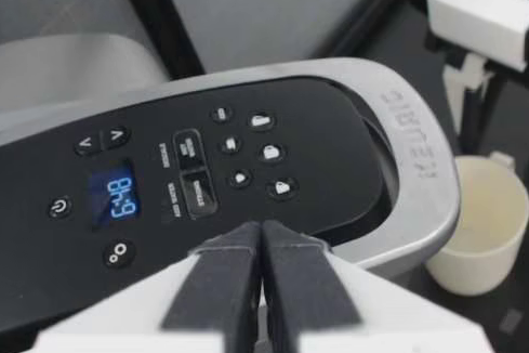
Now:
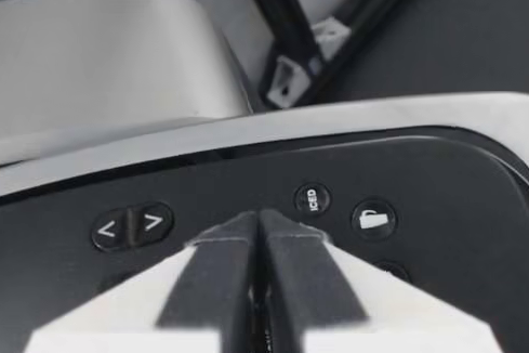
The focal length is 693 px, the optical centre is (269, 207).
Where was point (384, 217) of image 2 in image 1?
[267, 119]
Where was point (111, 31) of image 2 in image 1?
[86, 58]
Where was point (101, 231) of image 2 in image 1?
[81, 143]
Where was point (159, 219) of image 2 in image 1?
[121, 132]
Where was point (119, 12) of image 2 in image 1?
[91, 49]
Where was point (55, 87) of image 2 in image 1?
[47, 85]
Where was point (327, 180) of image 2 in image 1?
[230, 104]
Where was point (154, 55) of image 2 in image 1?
[115, 71]
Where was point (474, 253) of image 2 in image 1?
[325, 134]
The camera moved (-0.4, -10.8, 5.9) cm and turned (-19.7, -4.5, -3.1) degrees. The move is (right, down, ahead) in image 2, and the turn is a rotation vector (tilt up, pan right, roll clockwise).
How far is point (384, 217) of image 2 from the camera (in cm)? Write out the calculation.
In image 1: (267, 119)
Lens distortion: small
Corrected for the turn = (267, 119) rotated by (19.7, 4.5, 3.1) degrees = (337, -144)
Parallax in y = -144 − 217 = -361 px
Pixels from centre = -144 − 207 = -351 px
Depth = (focal length × move down − pixels from centre × move ahead) ÷ parallax = (693 × (-10.8) − (-351) × 5.9) ÷ (-361) = (-7484.4 − (-2070.9)) ÷ (-361) = -5413.5 ÷ (-361) = 15.0 cm
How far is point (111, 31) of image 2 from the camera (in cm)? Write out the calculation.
In image 1: (86, 58)
Lens distortion: small
Corrected for the turn = (86, 58) rotated by (19.7, 4.5, 3.1) degrees = (137, -228)
Parallax in y = -228 − 31 = -259 px
Pixels from centre = -228 − 207 = -435 px
Depth = (focal length × move down − pixels from centre × move ahead) ÷ parallax = (693 × (-10.8) − (-435) × 5.9) ÷ (-259) = (-7484.4 − (-2566.5)) ÷ (-259) = -4917.9 ÷ (-259) = 19.0 cm
